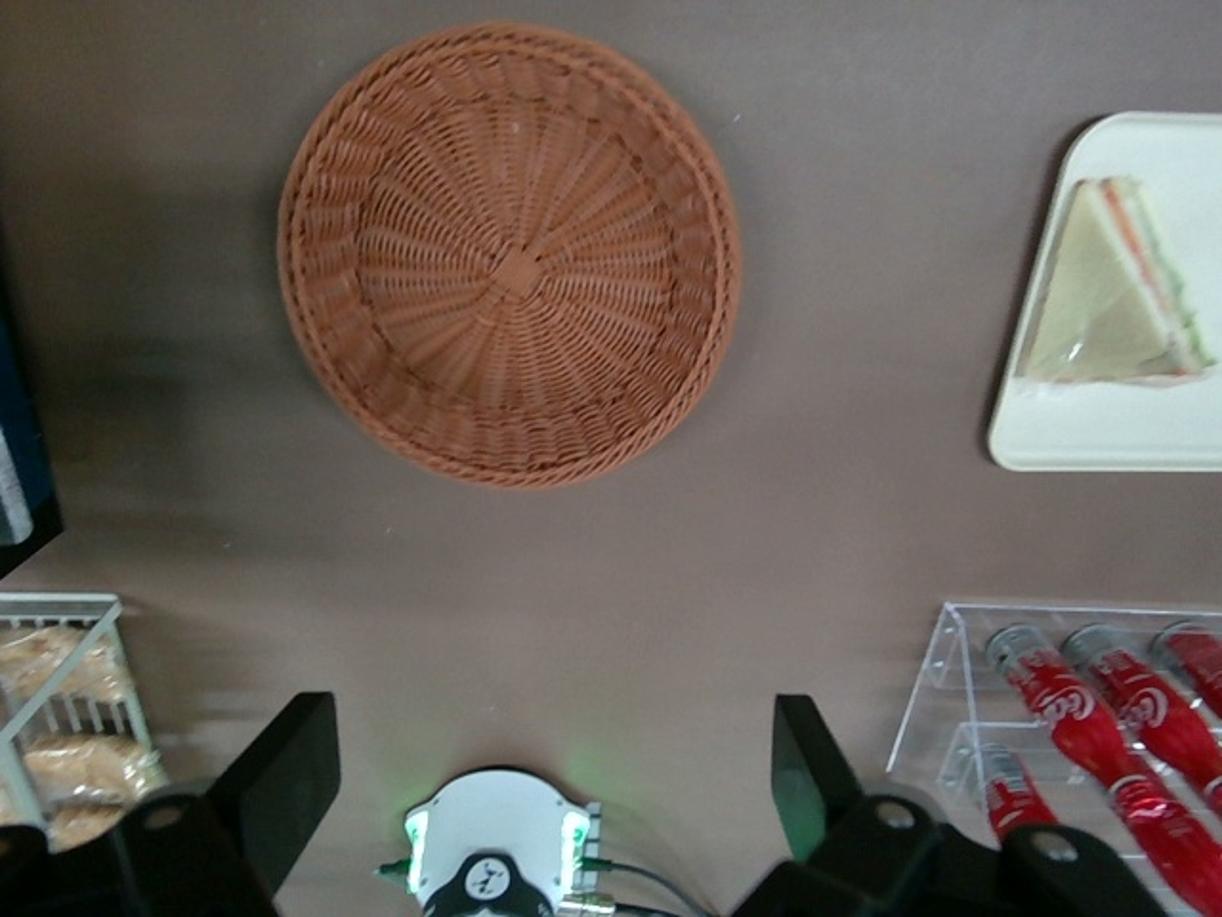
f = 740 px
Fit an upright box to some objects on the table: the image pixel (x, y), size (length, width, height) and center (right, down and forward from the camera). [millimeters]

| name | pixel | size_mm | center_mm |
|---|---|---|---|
| brown wicker basket | [508, 255] | [283, 280, 58] | [-65, -123, 499] |

